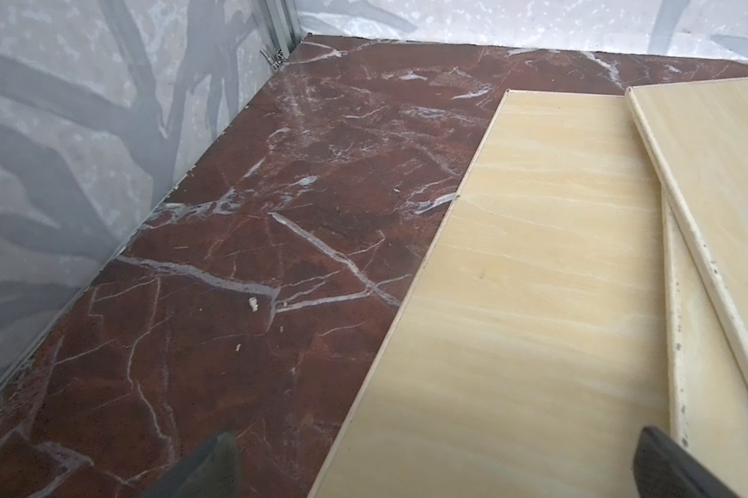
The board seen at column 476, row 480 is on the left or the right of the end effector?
Right.
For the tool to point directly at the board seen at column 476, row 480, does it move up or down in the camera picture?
Down.
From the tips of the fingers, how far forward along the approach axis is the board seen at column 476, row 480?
~1.1 inches.
